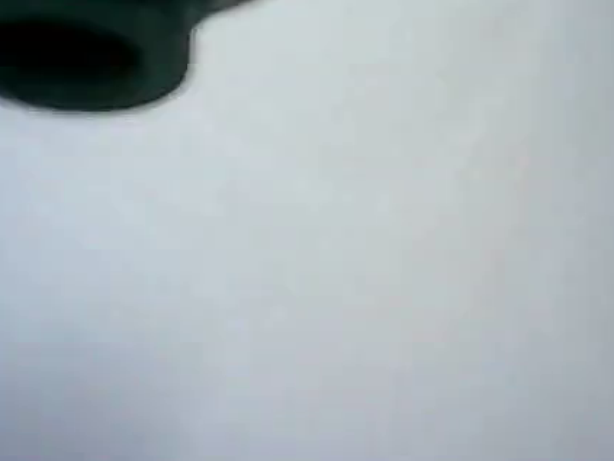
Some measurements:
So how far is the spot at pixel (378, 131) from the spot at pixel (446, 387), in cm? 9.4 cm or so.
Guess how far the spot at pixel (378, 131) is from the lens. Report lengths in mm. The camera is 182 mm from the spot at pixel (378, 131).
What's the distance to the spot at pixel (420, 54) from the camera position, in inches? Maybe 6.7 in.
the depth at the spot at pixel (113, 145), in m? It's about 0.192 m away.
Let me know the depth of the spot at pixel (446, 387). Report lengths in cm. Close to 22.1 cm.
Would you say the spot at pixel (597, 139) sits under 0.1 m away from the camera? No
